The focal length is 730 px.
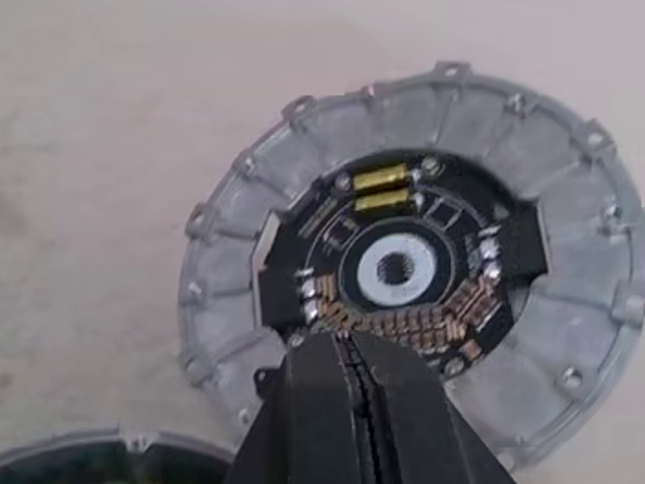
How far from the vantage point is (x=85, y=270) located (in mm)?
206

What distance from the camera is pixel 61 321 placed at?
191 millimetres

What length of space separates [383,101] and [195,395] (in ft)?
0.28

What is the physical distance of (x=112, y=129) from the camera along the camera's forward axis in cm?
26.2

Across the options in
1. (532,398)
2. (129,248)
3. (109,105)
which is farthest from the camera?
(109,105)

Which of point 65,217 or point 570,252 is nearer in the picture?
point 570,252

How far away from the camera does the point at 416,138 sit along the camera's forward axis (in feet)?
0.53

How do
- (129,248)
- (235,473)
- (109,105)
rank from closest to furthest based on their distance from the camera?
(235,473), (129,248), (109,105)

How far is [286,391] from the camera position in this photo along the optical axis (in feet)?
0.25

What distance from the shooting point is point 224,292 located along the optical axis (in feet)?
0.51

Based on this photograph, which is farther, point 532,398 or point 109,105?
point 109,105

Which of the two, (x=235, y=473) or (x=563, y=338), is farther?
(x=563, y=338)

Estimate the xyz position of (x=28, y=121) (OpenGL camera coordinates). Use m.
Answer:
(-0.109, 0.045, -0.262)

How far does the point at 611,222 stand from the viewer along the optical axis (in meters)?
0.14

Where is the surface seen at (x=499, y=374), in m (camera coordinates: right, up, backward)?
(0.032, -0.024, -0.130)

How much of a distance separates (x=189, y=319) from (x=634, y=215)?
91mm

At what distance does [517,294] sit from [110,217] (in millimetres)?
135

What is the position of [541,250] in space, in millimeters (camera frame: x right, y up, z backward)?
(42, -2, -141)

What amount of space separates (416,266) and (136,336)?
0.08m

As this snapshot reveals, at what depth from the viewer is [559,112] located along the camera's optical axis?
0.15 m

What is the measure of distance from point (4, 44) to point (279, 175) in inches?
7.81

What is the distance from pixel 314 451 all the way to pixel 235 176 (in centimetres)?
11.1

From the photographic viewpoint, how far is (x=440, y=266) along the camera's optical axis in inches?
5.88
